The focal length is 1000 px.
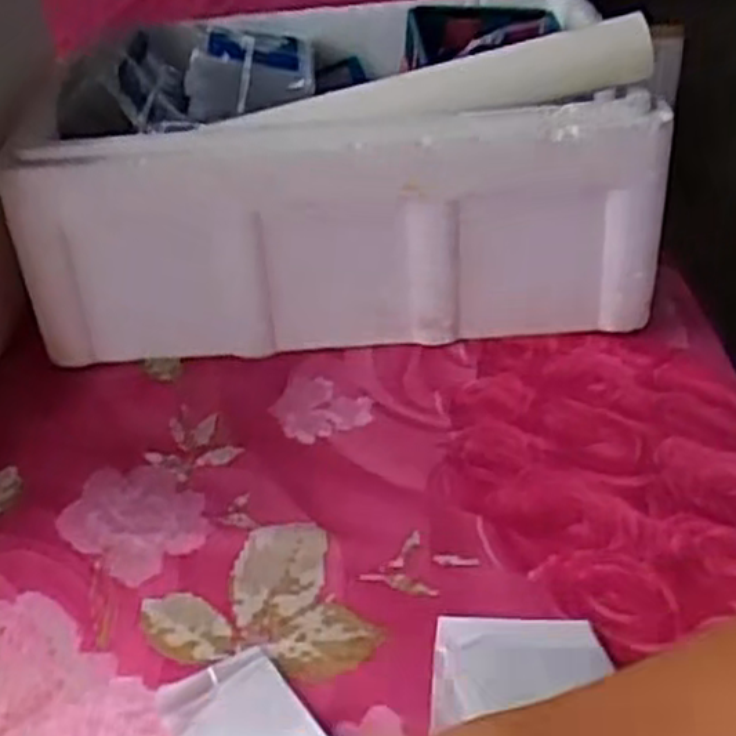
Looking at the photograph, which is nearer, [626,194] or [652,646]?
[652,646]

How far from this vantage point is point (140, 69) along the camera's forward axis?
2.222 ft

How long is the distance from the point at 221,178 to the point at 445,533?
23.3 centimetres

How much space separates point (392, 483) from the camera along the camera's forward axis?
0.557m

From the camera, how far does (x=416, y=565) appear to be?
1.688ft

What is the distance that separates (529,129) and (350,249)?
12.5cm

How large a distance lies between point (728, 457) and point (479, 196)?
0.201 meters

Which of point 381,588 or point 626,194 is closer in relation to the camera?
point 381,588

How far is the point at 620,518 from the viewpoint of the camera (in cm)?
53.1

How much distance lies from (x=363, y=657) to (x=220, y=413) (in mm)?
195

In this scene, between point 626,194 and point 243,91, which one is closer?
point 626,194

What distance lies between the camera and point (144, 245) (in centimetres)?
58.5

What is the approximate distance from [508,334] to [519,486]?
0.126 meters

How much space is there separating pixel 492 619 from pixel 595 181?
0.260m

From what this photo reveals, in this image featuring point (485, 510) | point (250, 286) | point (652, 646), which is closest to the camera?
point (652, 646)

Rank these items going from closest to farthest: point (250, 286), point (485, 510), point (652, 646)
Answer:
point (652, 646), point (485, 510), point (250, 286)

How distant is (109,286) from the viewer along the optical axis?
604 mm

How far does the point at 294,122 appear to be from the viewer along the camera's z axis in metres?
0.576

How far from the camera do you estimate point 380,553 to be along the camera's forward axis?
52.2cm

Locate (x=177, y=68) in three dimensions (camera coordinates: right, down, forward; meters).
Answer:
(-0.137, -0.215, 0.701)

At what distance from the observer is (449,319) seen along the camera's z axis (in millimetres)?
632

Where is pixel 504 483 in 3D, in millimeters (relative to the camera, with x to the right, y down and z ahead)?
(75, 64, 558)

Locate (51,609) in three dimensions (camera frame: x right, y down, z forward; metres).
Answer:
(-0.158, 0.121, 0.499)
